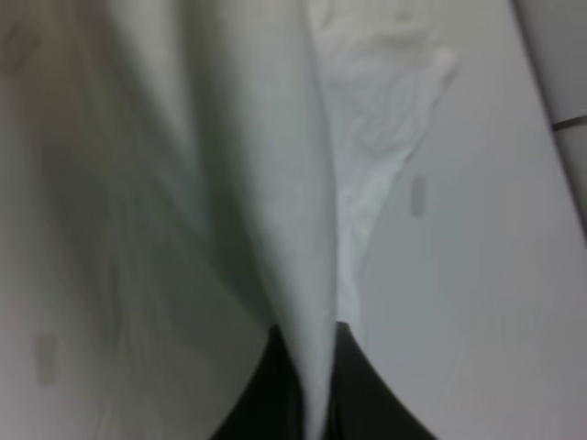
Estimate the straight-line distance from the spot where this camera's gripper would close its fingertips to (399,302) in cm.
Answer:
29.5

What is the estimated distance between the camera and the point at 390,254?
0.400m

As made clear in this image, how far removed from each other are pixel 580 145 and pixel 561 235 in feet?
0.274

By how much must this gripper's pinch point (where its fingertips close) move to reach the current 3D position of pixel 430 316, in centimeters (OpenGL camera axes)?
(10.0, -4.0, -29.9)

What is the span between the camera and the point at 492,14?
458mm

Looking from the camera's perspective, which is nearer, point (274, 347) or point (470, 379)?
point (274, 347)

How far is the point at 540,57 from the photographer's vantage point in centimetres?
47.9

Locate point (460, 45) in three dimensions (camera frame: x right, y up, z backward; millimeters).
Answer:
(133, 140, -439)

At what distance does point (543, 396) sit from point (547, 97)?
253mm

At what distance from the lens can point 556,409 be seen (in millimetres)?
469

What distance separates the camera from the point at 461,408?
16.85 inches

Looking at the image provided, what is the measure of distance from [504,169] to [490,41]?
0.105 metres

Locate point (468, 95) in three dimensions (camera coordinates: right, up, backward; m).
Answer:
(0.140, 0.101, -0.442)

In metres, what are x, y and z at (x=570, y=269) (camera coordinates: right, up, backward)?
(0.240, -0.039, -0.482)

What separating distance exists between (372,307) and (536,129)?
22.0cm

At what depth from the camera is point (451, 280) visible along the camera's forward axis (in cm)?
42.8

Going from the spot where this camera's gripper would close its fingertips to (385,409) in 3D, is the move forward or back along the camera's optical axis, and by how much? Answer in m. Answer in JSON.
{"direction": "back", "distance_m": 0.036}

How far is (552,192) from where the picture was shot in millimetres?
478

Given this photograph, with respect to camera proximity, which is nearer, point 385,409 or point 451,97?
point 385,409

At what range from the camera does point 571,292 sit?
482mm

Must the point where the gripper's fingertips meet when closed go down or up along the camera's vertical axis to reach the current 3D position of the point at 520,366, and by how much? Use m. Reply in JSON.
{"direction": "down", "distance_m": 0.086}

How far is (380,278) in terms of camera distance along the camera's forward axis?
395mm

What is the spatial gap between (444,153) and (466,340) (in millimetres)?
146

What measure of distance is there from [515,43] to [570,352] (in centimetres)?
26.7
